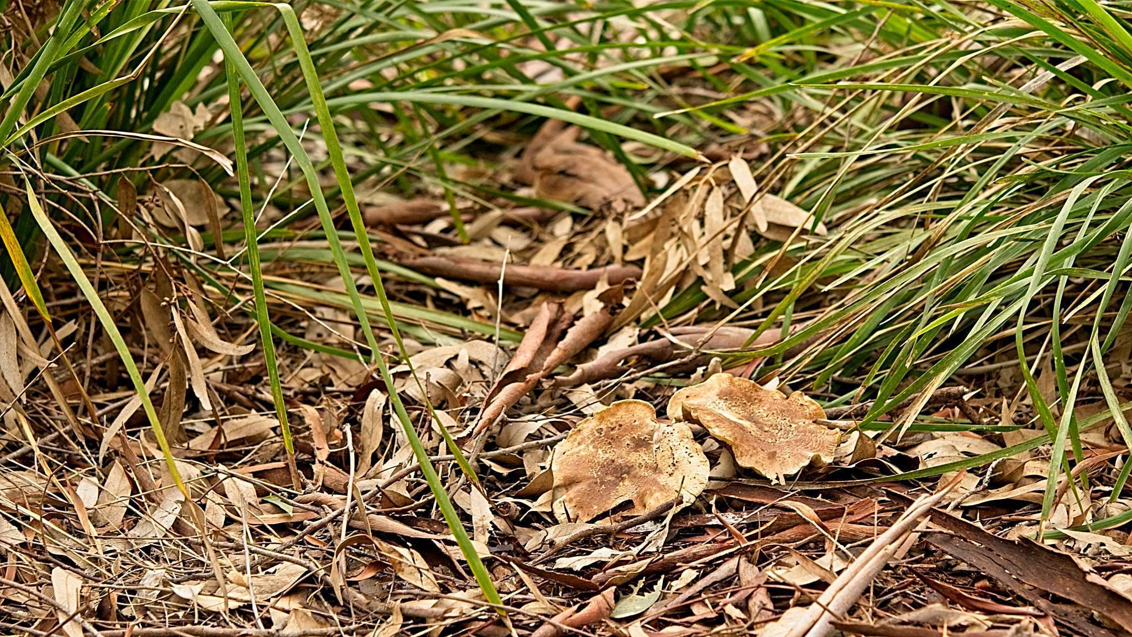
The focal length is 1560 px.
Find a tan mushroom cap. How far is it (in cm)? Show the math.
Pixel: (759, 424)
Edges: (675, 395), (833, 449)
Apparent size = √((833 - 675)² + (449 - 395)²) = 167 px
Real size ≈ 12.2 cm
Depth = focal length · real size / apparent size = 1560 · 12.2 / 167 = 114.0 cm
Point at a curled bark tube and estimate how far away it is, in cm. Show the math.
Pixel: (521, 272)
Edges: (401, 263), (639, 277)
Apparent size = √((639 - 401)² + (277 - 263)²) = 238 px
Real size ≈ 22.1 cm
Depth = focal length · real size / apparent size = 1560 · 22.1 / 238 = 144.9 cm
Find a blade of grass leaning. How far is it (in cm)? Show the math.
Pixel: (257, 265)
Edges: (226, 14), (294, 486)
Apparent size = √((294 - 226)² + (486 - 14)²) = 477 px
Real size ≈ 30.9 cm
Depth = focal length · real size / apparent size = 1560 · 30.9 / 477 = 101.1 cm
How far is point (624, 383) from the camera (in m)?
1.277
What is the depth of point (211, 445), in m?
1.229
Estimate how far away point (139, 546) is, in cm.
110.3
